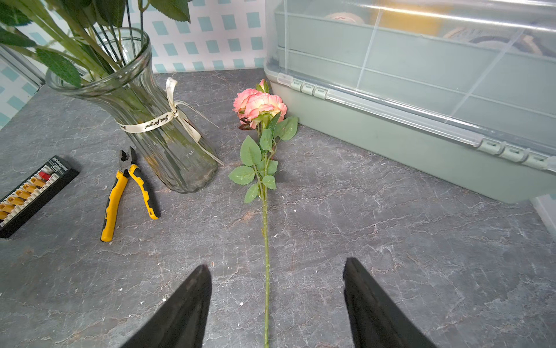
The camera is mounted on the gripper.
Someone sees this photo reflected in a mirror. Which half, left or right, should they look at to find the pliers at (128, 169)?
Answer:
right
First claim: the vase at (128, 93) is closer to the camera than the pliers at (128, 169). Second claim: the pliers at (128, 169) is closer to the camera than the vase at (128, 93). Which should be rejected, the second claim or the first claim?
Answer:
the second claim
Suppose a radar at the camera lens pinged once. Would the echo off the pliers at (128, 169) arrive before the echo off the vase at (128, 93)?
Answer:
no
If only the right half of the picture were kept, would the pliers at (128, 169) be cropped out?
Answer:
yes
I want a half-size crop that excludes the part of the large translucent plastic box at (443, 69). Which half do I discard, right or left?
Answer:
right
